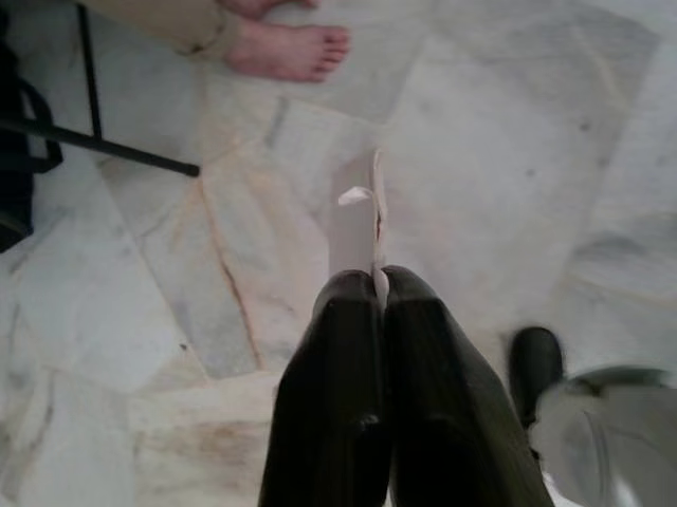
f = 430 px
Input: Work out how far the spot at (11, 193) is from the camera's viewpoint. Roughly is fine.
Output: The spot at (11, 193) sits about 855 mm away.
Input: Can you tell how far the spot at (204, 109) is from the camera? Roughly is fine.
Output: Depth: 811 mm.
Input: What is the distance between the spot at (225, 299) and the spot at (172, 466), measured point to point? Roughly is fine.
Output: Estimated: 310 mm.
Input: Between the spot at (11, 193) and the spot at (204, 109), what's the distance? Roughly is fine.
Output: Around 433 mm, point to point.
